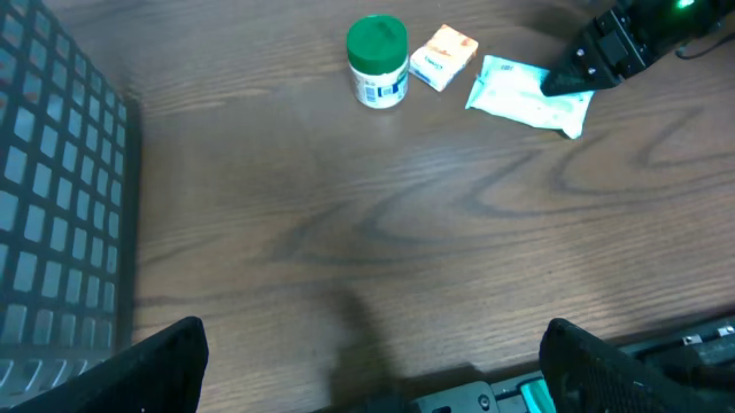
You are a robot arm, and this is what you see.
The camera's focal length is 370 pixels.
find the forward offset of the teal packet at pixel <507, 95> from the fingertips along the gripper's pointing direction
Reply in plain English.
The teal packet at pixel <507, 95> lies ahead of the gripper tips, along the gripper axis, by 37.4 centimetres.

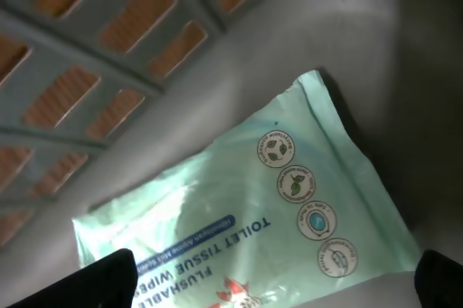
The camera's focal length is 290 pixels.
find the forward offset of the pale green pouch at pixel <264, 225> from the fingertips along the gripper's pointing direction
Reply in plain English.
The pale green pouch at pixel <264, 225> lies ahead of the gripper tips, along the gripper axis, by 1.7 centimetres.

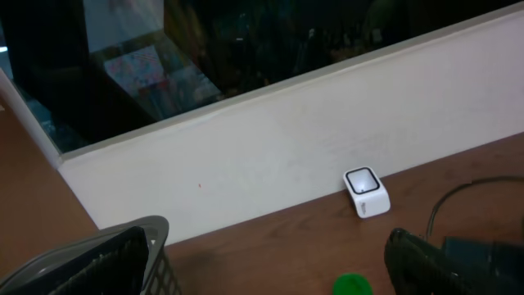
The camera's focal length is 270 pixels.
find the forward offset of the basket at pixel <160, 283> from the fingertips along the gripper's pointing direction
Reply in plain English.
The basket at pixel <160, 283> lies ahead of the gripper tips, along the gripper axis, by 19.9 centimetres.

